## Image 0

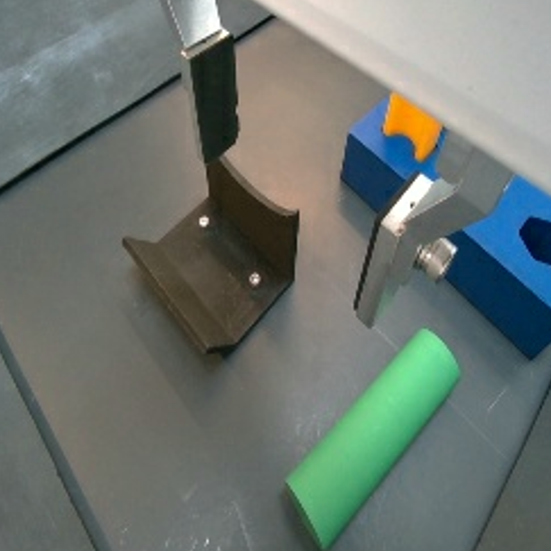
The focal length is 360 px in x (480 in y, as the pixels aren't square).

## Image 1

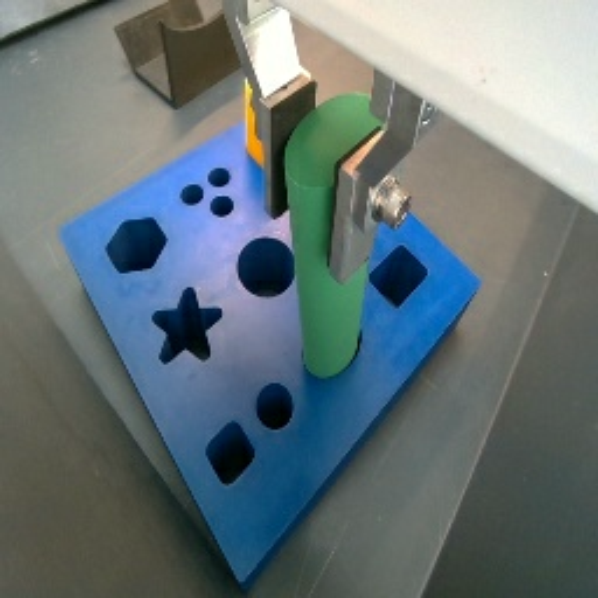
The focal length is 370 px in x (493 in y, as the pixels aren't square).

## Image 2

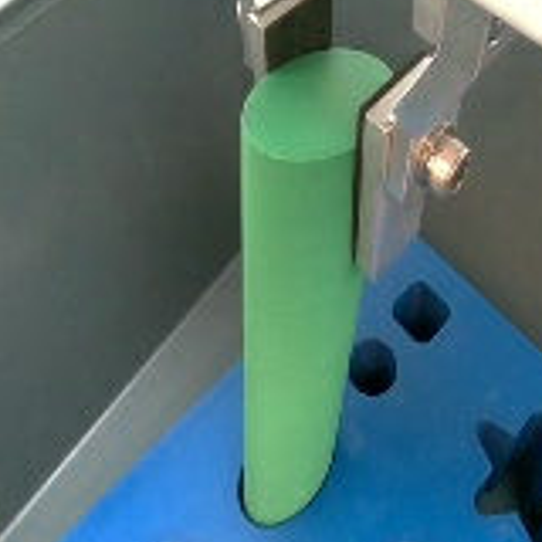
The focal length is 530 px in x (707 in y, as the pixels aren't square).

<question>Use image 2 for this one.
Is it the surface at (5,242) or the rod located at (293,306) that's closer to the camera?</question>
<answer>The rod located at (293,306)</answer>
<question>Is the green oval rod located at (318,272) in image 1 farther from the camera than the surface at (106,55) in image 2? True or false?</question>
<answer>False</answer>
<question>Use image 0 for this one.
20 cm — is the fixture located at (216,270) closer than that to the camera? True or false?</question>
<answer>False</answer>
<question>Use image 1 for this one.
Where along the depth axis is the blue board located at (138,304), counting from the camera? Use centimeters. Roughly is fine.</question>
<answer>25 cm</answer>
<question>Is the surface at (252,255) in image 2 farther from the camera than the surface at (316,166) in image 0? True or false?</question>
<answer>False</answer>
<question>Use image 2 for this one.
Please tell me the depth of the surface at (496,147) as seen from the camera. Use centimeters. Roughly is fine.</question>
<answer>27 cm</answer>
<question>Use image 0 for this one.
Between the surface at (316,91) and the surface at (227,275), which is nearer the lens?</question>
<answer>The surface at (227,275)</answer>
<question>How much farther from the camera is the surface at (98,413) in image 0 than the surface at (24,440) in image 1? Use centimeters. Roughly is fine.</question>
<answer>9 cm</answer>
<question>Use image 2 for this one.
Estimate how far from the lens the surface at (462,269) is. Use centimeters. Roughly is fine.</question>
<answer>29 cm</answer>
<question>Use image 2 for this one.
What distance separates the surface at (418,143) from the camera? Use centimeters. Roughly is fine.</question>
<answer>11 cm</answer>
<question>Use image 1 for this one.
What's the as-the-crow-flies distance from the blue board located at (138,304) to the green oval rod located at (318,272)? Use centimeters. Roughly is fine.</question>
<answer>15 cm</answer>
